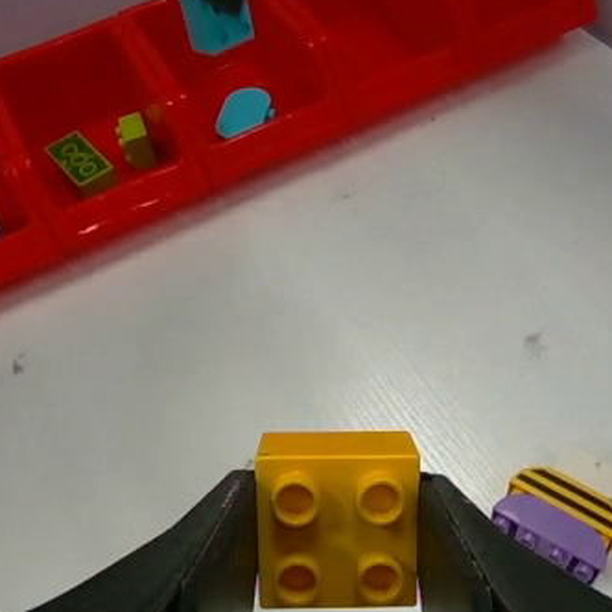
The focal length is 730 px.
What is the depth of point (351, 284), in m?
0.516
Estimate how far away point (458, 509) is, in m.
0.118
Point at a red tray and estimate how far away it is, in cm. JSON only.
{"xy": [369, 30], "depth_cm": 66.6}
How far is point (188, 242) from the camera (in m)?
0.554
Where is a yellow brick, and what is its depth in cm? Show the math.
Pixel: (336, 491)
Edges: (336, 434), (340, 607)
Apparent size = sqrt((340 - 336)^2 + (607 - 434)^2) = 173 px
Physical size ≈ 3.3 cm
Distance = focal length * physical size / apparent size = 730 * 3.3 / 173 = 13.9 cm
